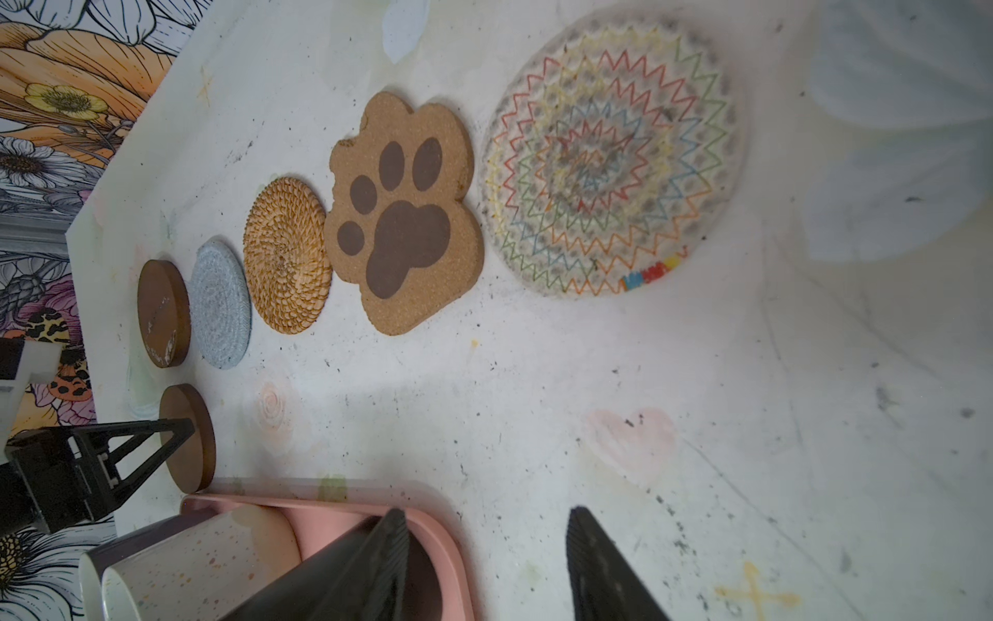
Under 50 cm from my fingertips to the grey-blue coaster near (219, 290)? Write 1 for yes and 0 for no.
1
Looking at this wrist-camera photo, should the end effector go up or down to be pointed right at the rattan coaster near (287, 266)?
Up
Relative to the hand, does the rattan coaster near (287, 266) fall on the left or right?
Left
What's the forward offset of the rattan coaster near (287, 266) from the fingertips along the tool axis? A rough figure will do.
19 cm
